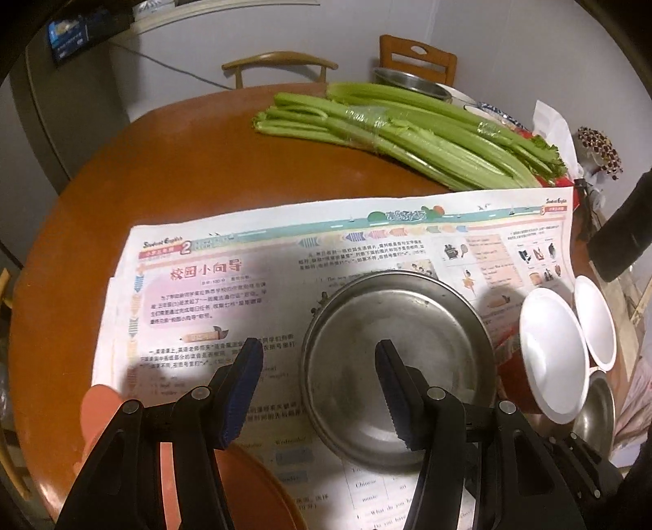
Camera distance of pixel (125,233)?
(A) 0.196 m
(B) 0.387 m
A
Estimate depth: pixel (471,176).
(A) 0.733 m
(B) 0.232 m
(C) 0.412 m
B
Which is more close to camera, pixel (304,440) or pixel (411,278)?
(A) pixel (411,278)
(B) pixel (304,440)
B
What's the as-the-crow-flies distance from pixel (289,425) to pixel (237,377)?
(A) 0.074 m
(B) 0.117 m
(C) 0.046 m
(D) 0.029 m
A
Find the depth of pixel (341,202).
(A) 0.423 m
(B) 0.779 m
(C) 0.125 m
(D) 0.230 m
D
How far into the scene is pixel (289,425), counting from the camera?
(A) 0.135 m
(B) 0.064 m
A
How far is pixel (237,377) from where the picture was taken?
(A) 0.369 m
(B) 0.041 m
(C) 0.086 m
(D) 0.178 m
C
